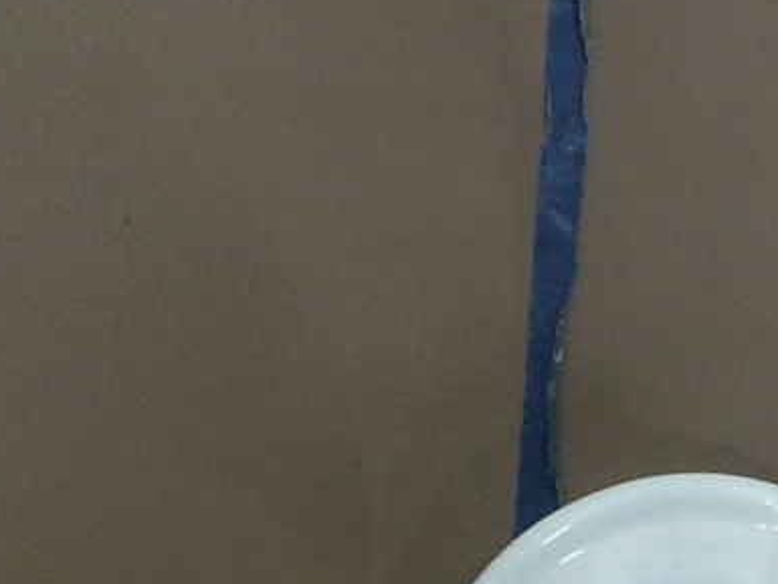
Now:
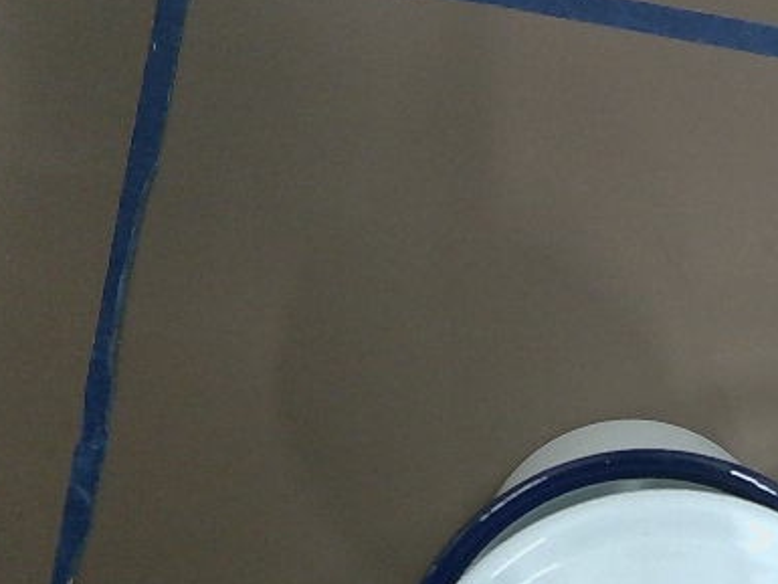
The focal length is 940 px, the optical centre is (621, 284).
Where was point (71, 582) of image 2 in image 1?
[557, 358]
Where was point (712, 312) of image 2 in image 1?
out of view
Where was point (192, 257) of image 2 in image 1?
out of view
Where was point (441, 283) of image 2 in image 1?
out of view
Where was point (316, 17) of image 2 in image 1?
out of view
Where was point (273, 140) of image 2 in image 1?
out of view
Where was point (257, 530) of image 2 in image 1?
out of view
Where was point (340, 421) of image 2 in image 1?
out of view
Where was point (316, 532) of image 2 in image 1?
out of view
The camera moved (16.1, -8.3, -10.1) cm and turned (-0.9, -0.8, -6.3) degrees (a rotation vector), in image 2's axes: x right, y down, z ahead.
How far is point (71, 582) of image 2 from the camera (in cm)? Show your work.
Match in image 1: (557, 358)
Lens distortion: small
Without the rotation = (557, 358) rotated by (0.9, 0.8, 6.3) degrees = (563, 336)
Shift in x = 563 − 71 = 492 px
Pixels from centre = 563 − 621 = -58 px
Depth = (focal length × move right − pixels from centre × move ahead) / shift = (940 × 16.1 − (-58) × (-10.1)) / 492 = (15134 − 585.8) / 492 = 14548.2 / 492 = 29.6 cm
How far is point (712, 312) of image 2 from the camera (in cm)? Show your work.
Match in image 1: out of view, so can't triangulate
Depth ≈ 30.0 cm
